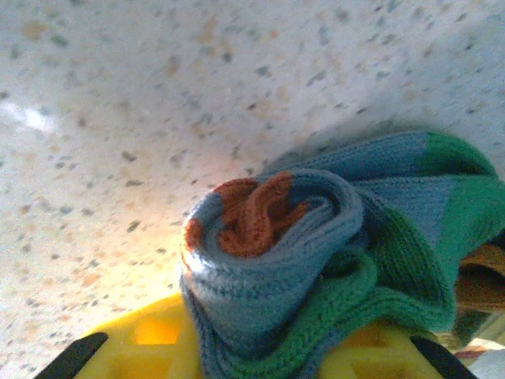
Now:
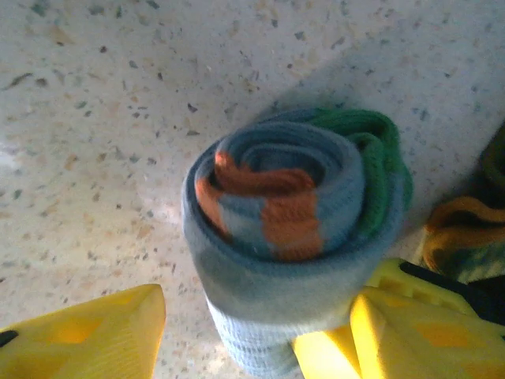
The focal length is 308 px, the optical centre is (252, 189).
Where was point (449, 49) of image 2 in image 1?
[474, 80]
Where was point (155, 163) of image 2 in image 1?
[91, 214]
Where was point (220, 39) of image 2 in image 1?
[155, 78]
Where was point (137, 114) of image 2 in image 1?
[61, 165]
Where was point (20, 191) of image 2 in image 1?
out of view
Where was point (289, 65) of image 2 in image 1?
[252, 106]
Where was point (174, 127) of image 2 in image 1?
[109, 177]
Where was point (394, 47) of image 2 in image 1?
[397, 80]
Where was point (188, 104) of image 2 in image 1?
[123, 153]
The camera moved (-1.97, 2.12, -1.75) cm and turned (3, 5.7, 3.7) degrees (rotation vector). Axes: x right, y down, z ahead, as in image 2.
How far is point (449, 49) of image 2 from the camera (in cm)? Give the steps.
Same point in image 1: (474, 80)
Lens distortion: small
Corrected for the turn = (474, 80) rotated by (-3, -5.7, -3.7) degrees = (421, 92)
Shift in y = 92 - 49 = 43 px
Pixels from centre = 92 - 189 = -97 px
Depth = (focal length × move down - pixels from centre × move ahead) / shift = (308 × 2.12 - (-97) × (-1.75)) / 43 = (652.96 - 169.75) / 43 = 483.21 / 43 = 11.2 cm
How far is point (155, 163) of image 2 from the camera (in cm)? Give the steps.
Same point in image 1: (91, 214)
Lens distortion: small
Corrected for the turn = (91, 214) rotated by (-3, -5.7, -3.7) degrees = (51, 244)
Shift in x = 51 - 155 = -104 px
Pixels from centre = 51 - 252 = -201 px
Depth = (focal length × move right - pixels from centre × move ahead) / shift = (308 × (-1.97) - (-201) × (-1.75)) / (-104) = (-606.76 - 351.75) / (-104) = -958.51 / (-104) = 9.2 cm
